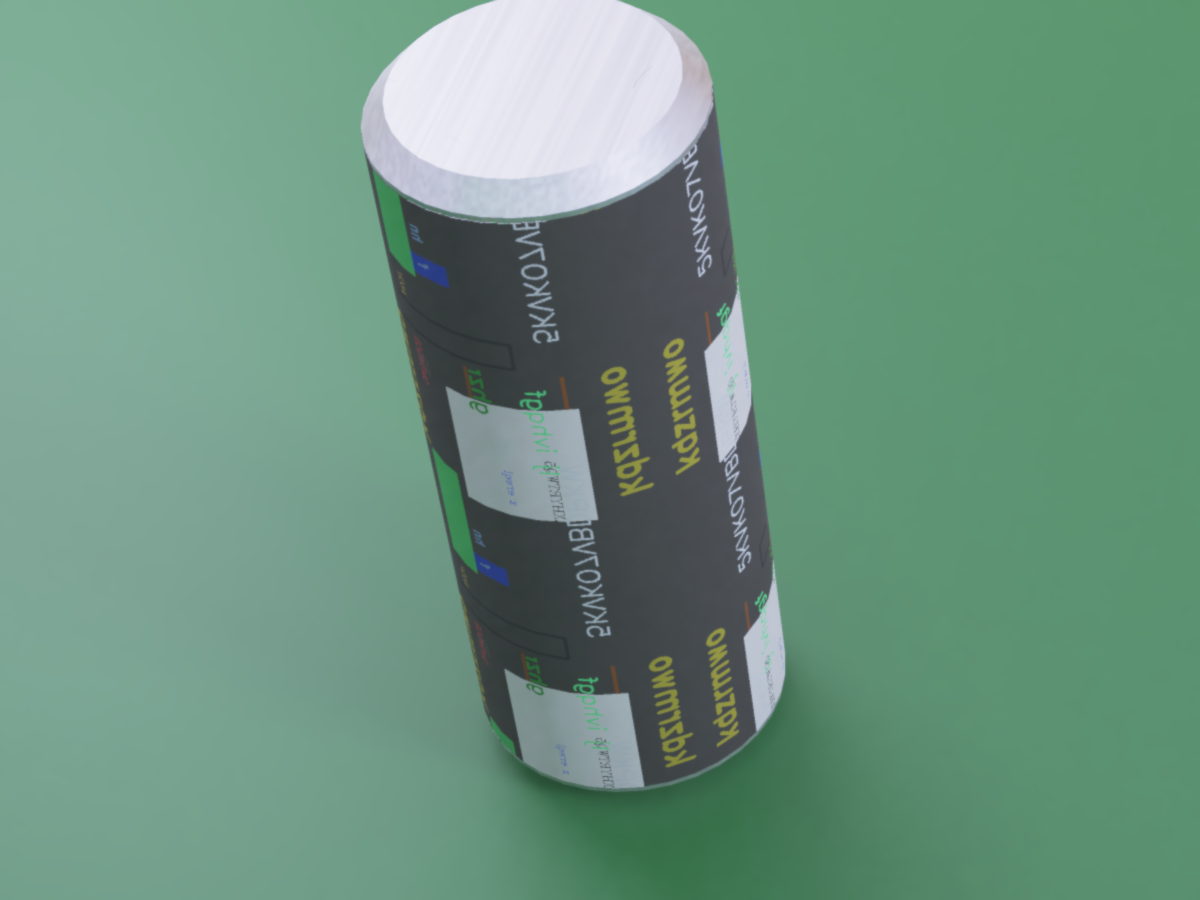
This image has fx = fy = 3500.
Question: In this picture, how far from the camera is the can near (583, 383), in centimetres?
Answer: 52.7

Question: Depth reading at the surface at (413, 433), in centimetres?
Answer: 66.8

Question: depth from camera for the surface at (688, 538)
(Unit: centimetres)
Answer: 55.5

